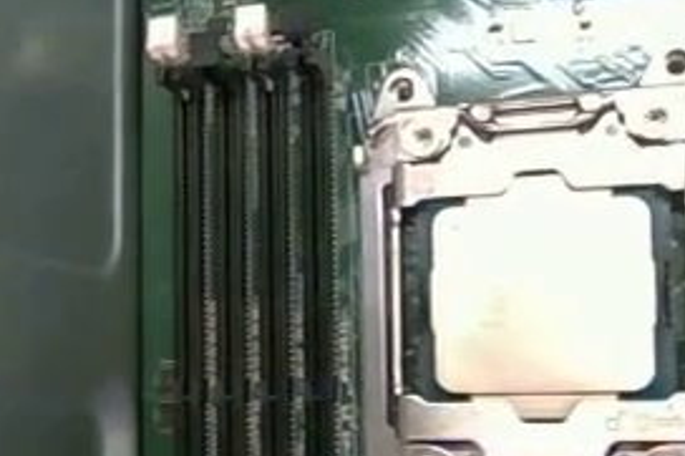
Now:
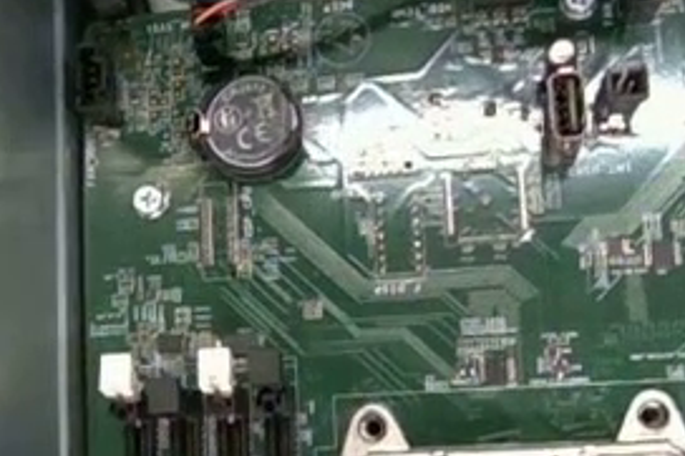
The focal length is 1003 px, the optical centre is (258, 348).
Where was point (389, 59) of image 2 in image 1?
out of view
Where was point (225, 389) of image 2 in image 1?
[260, 43]
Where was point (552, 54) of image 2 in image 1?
out of view
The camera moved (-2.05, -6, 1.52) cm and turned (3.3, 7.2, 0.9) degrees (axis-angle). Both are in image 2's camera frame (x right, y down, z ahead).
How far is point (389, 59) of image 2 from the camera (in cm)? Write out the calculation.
In image 1: out of view, so can't triangulate
Depth: about 21.5 cm
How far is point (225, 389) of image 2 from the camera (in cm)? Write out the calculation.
In image 1: (260, 43)
Lens distortion: small
With the camera's turn undone = (260, 43) rotated by (-3.3, -7.2, -0.9) degrees = (130, 104)
Parallax in y = 104 - 389 = -285 px
Pixels from centre = 104 - 348 = -244 px
Depth = (focal length * move down - pixels from centre * move ahead) / parallax = (1003 * (-6) - (-244) * 1.52) / (-285) = (-6018 - (-370.88)) / (-285) = -5647.12 / (-285) = 19.8 cm
